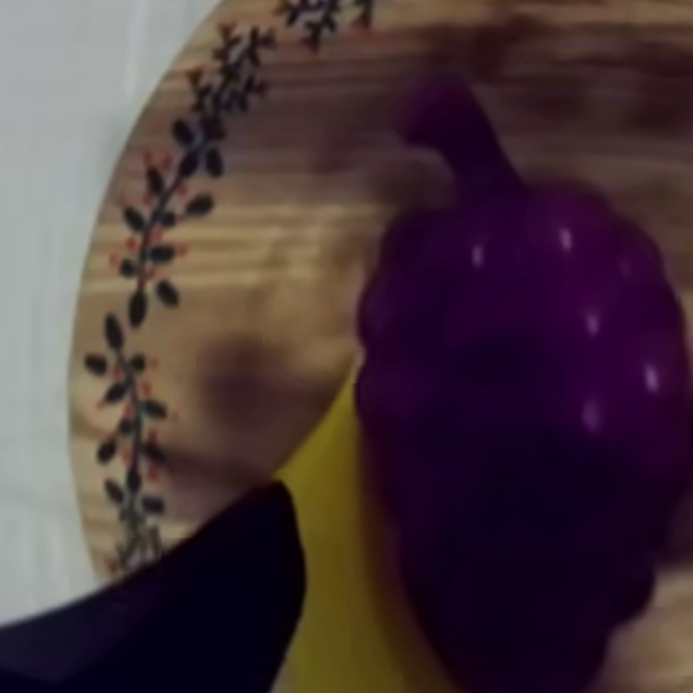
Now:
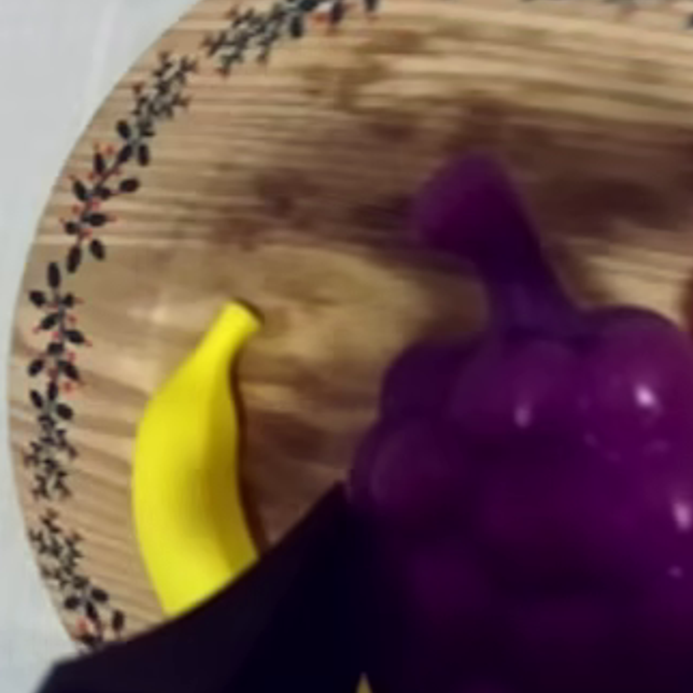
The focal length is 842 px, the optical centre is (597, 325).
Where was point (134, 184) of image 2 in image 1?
[206, 203]
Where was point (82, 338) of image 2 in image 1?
[164, 410]
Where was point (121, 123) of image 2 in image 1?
[178, 125]
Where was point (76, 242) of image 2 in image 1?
[137, 286]
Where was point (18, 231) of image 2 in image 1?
[59, 272]
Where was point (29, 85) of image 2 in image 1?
[47, 88]
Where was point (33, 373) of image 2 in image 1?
[104, 459]
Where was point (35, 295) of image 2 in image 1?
[92, 361]
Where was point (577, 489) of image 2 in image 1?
moved
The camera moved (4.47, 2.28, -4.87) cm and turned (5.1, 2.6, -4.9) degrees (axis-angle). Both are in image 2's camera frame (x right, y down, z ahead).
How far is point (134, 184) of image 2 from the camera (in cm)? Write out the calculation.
In image 1: (206, 203)
Lens distortion: too large to triangulate
Depth: about 22.9 cm
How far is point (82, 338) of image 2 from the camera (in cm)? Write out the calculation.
In image 1: (164, 410)
Lens distortion: too large to triangulate
Depth: about 22.8 cm
